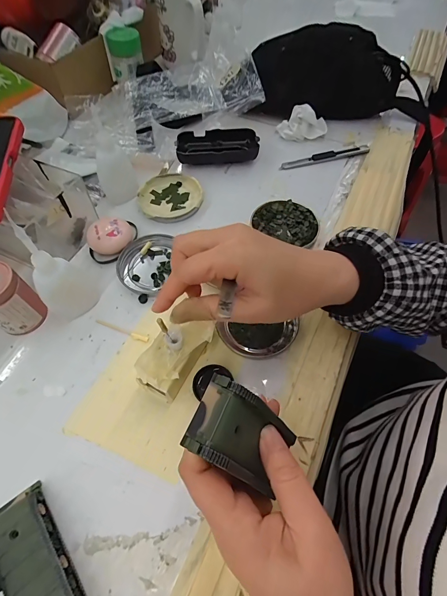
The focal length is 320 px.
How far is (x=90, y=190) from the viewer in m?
0.41

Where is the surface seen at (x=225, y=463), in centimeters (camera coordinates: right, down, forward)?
(0.1, 8.8, 16.8)

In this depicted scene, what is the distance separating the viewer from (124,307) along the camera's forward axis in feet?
1.08

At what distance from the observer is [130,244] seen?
36.1cm

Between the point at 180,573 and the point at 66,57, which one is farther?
the point at 66,57

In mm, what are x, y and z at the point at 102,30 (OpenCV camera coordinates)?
(-188, -418, 494)

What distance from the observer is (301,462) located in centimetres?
25.4

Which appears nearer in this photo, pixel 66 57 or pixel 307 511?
pixel 307 511

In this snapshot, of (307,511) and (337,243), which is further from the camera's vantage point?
(337,243)

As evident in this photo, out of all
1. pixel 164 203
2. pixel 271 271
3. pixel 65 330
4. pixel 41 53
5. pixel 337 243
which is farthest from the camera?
pixel 41 53

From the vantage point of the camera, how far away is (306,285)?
223 mm

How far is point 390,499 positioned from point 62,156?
52.8 centimetres

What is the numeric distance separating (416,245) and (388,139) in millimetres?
249

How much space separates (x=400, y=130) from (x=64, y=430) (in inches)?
23.19

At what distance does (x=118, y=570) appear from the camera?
22.1 centimetres

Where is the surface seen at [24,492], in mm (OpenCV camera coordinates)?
(-151, 148, 240)

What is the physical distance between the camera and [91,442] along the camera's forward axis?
0.859 ft

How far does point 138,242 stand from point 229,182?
0.510 feet

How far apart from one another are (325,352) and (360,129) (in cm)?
36.9

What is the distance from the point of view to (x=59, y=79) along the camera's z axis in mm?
459

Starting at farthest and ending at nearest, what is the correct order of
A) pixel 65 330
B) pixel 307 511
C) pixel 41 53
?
pixel 41 53
pixel 65 330
pixel 307 511

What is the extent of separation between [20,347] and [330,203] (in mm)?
385

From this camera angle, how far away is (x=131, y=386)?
0.935 feet
